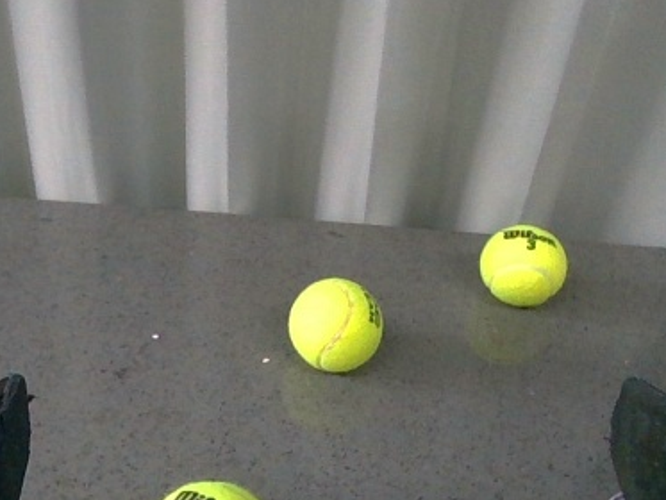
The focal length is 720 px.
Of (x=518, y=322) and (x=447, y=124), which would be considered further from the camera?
(x=447, y=124)

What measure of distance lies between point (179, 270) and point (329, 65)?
228mm

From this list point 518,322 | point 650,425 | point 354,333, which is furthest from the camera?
point 518,322

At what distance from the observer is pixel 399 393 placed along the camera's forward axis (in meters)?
0.511

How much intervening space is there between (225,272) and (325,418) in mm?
193

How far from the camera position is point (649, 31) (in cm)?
65.1

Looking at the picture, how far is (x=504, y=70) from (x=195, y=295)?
33.8 cm

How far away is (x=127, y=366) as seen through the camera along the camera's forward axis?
0.498m

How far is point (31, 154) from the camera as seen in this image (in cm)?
68.5

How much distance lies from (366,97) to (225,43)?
0.440 feet

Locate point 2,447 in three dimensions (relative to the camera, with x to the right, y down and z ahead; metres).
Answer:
(-0.041, 0.025, 0.085)

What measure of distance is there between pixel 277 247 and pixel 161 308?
0.476ft

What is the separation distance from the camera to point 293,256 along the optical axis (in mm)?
661

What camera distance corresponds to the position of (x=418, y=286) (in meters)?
0.640

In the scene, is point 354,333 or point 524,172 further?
point 524,172

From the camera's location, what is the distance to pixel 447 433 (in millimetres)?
483

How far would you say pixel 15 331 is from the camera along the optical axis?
516 millimetres

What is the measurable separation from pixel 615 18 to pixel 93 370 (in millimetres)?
518

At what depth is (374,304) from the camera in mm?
517

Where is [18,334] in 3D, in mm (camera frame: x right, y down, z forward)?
(-237, 64, 514)

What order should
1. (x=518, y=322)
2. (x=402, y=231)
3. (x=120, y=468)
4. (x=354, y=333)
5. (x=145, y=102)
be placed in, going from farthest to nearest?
1. (x=402, y=231)
2. (x=145, y=102)
3. (x=518, y=322)
4. (x=354, y=333)
5. (x=120, y=468)

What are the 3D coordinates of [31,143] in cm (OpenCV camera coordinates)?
(-29.8, -10.5, 67.6)

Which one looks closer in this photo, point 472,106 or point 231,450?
point 231,450
